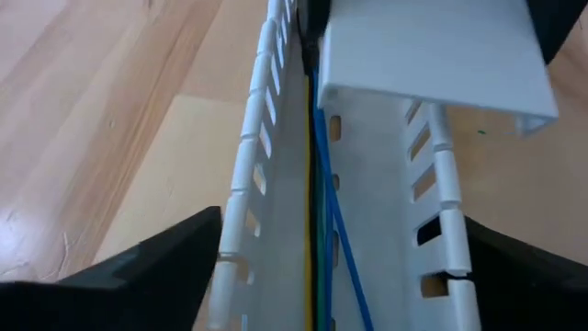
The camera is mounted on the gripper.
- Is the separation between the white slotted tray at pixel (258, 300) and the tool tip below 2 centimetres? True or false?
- false
